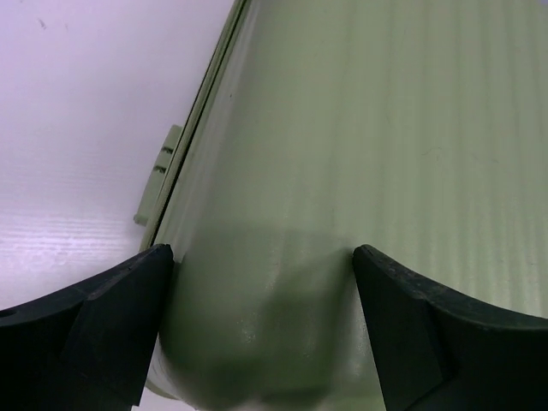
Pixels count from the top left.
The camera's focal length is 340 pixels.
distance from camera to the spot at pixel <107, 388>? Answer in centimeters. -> 9.3 centimeters from the camera.
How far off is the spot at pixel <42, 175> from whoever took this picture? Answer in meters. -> Depth: 0.300 meters.
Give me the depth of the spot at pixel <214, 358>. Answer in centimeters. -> Close to 12.4 centimeters.
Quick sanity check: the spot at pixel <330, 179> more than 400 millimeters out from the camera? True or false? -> False.
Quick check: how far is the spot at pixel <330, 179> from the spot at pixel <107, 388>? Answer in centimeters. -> approx 11.8 centimeters
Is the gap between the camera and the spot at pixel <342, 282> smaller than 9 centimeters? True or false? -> False.
